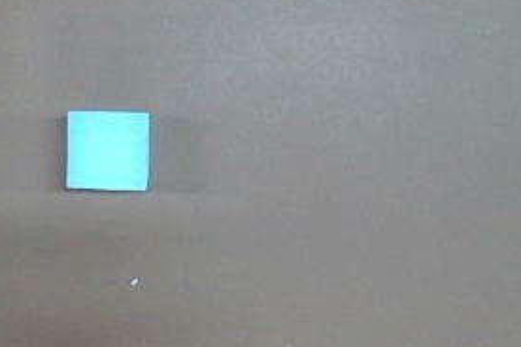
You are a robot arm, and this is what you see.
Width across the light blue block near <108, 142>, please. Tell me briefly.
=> About 60 mm, judging by the image.
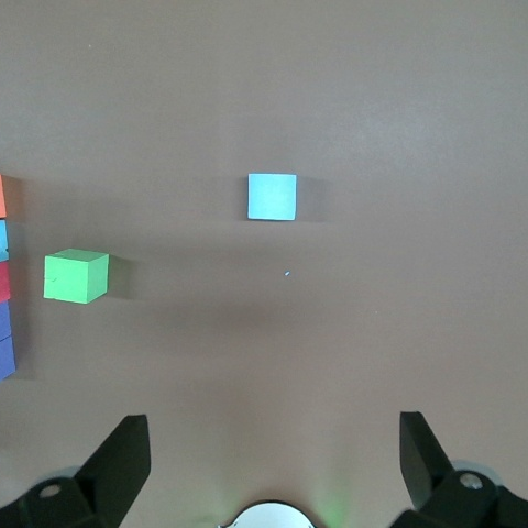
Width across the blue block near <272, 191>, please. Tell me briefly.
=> About 60 mm, judging by the image.
